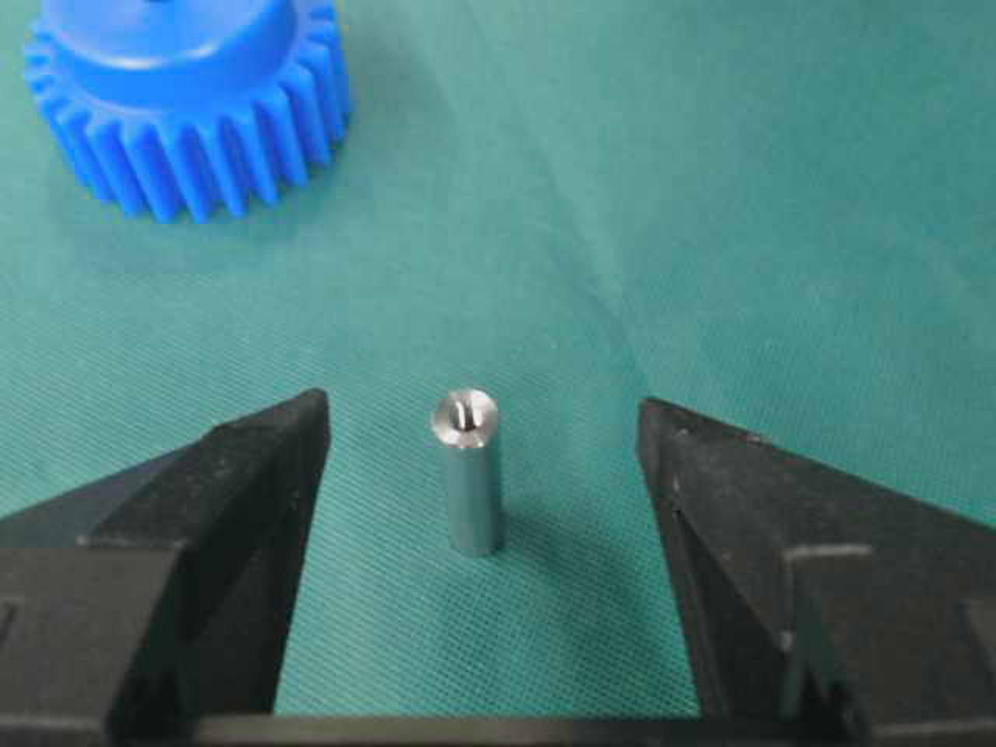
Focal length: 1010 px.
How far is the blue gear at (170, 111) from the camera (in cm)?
25.2
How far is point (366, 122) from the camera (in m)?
0.279
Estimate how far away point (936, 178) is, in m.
0.261
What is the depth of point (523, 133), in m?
0.275
